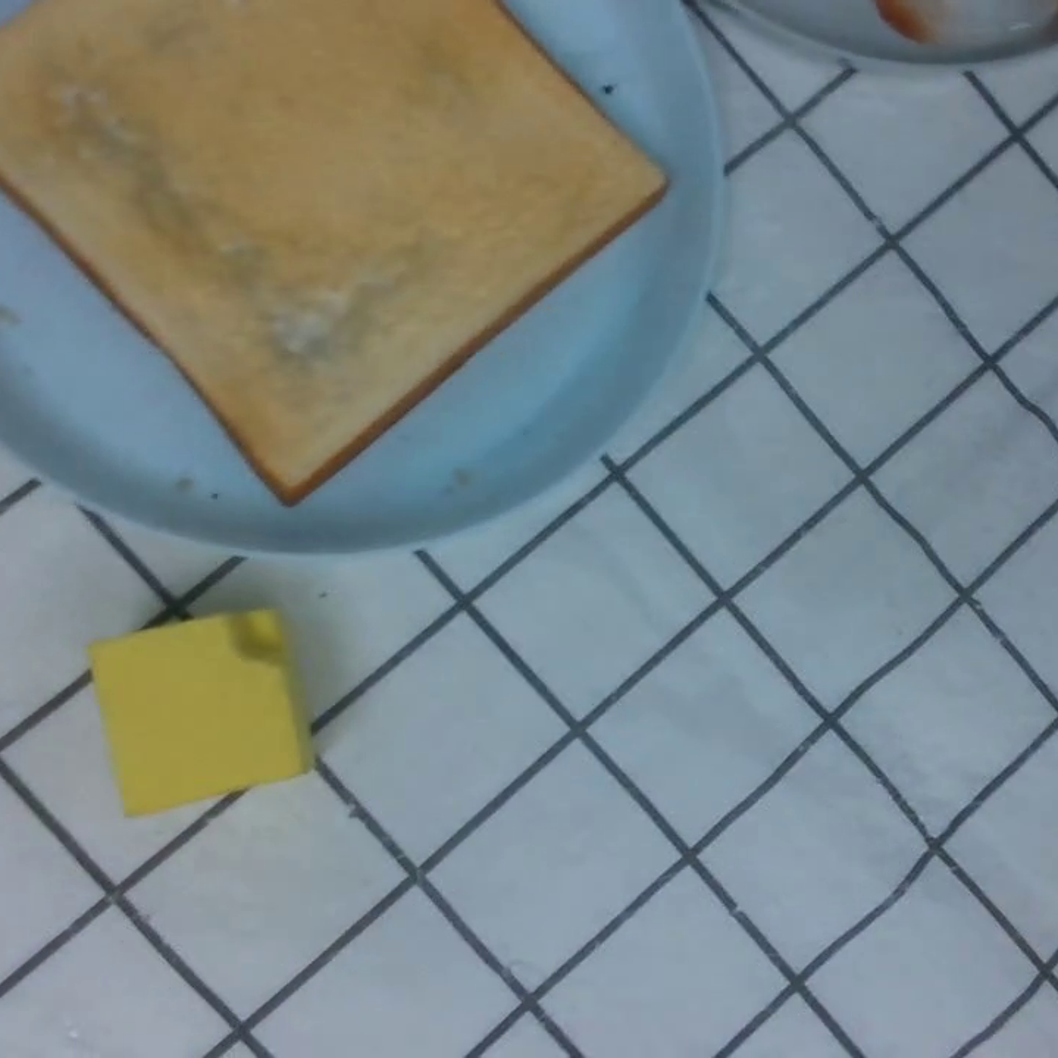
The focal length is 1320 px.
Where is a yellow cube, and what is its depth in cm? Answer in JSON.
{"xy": [197, 713], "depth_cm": 26.3}
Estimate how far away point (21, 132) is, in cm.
28.3
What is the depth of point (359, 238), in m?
0.295
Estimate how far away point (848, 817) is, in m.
0.322
